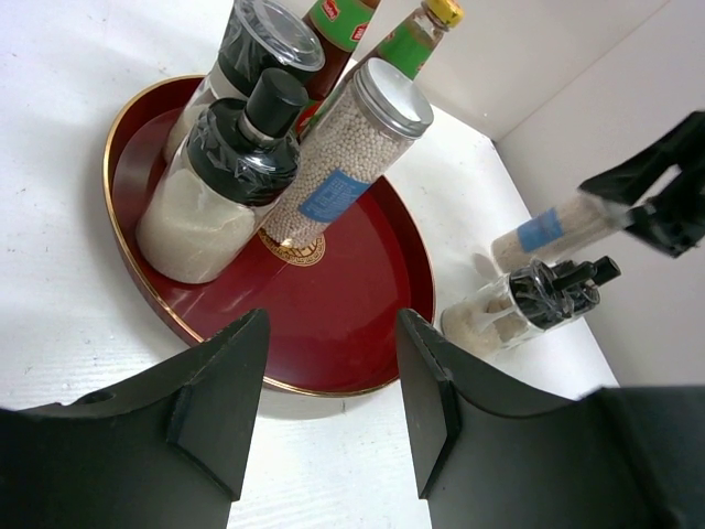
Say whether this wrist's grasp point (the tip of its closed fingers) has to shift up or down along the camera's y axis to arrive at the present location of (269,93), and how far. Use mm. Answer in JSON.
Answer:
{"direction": "up", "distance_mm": 98}

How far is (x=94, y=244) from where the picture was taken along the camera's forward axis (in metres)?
0.260

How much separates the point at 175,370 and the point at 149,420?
2.7 cm

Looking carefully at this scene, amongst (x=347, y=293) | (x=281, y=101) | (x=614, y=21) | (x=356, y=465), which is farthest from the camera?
(x=614, y=21)

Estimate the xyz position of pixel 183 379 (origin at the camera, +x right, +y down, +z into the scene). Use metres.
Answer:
(-0.032, 0.021, 0.084)

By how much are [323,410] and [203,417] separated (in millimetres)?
227

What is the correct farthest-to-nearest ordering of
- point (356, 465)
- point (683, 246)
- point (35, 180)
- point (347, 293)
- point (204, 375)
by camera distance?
point (683, 246), point (347, 293), point (356, 465), point (35, 180), point (204, 375)

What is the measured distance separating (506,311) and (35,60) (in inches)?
16.48

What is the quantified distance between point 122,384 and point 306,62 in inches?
9.08

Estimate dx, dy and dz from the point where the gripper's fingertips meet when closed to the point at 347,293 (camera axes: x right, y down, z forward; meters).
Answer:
(0.008, 0.003, 0.225)

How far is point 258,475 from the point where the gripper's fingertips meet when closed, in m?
0.153

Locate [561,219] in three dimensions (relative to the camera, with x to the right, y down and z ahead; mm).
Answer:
(249, -58, 490)

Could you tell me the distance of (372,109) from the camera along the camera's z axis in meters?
0.263

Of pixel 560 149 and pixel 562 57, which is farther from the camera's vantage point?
pixel 560 149

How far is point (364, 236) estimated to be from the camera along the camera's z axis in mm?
433

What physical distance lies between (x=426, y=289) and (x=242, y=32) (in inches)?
10.74

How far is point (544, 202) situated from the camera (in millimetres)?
849

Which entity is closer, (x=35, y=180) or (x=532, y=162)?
(x=35, y=180)

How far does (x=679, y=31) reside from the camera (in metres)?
0.703

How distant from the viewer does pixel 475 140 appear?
0.819 metres

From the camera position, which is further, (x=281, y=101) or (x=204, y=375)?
(x=281, y=101)

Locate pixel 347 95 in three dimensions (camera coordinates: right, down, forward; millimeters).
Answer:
(2, -113, 275)

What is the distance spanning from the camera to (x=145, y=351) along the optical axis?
9.74 inches

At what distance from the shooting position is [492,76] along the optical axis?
2.544 ft

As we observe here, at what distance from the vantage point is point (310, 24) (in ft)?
0.993

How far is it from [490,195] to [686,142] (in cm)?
33.9

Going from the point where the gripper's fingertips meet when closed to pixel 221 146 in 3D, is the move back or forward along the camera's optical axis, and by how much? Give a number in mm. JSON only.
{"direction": "forward", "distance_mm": 56}
